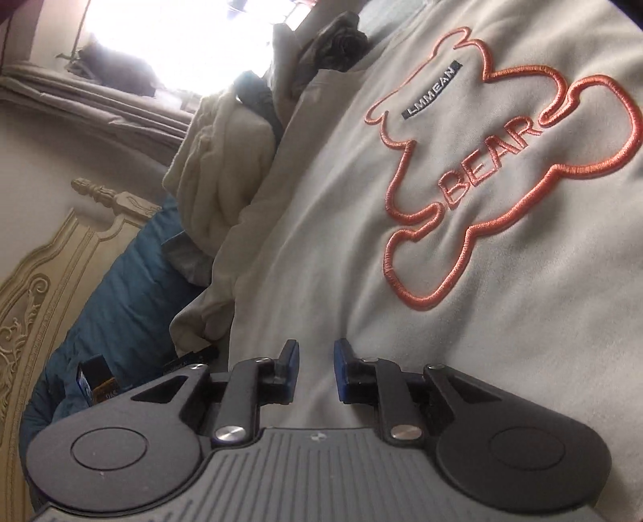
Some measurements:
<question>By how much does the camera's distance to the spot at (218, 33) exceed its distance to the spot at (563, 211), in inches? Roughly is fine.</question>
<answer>In this image, the spot at (218, 33) is behind the spot at (563, 211) by roughly 57 inches.</answer>
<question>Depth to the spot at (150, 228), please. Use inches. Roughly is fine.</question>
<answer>From the lens, the spot at (150, 228) is about 29 inches away.</answer>
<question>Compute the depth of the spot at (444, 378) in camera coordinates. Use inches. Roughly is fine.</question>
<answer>The spot at (444, 378) is at a depth of 3 inches.</answer>
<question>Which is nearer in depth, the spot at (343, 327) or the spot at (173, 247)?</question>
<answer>Measured from the camera, the closer of the spot at (343, 327) and the spot at (173, 247) is the spot at (343, 327).</answer>
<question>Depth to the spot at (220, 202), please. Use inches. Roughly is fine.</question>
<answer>Measured from the camera, the spot at (220, 202) is 16 inches away.</answer>
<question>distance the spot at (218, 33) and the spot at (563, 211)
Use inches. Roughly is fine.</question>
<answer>The direct distance between the spot at (218, 33) and the spot at (563, 211) works out to 93 inches.</answer>
